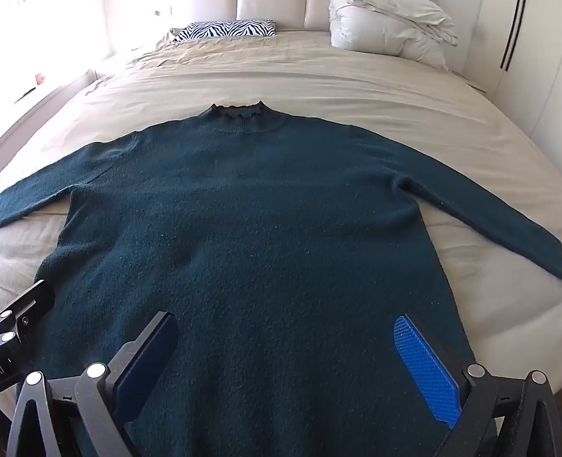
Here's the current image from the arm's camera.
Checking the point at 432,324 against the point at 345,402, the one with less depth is the point at 345,402.
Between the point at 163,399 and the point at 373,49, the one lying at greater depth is the point at 373,49.
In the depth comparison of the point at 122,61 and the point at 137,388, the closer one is the point at 137,388.
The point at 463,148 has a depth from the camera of 45.8 centimetres.
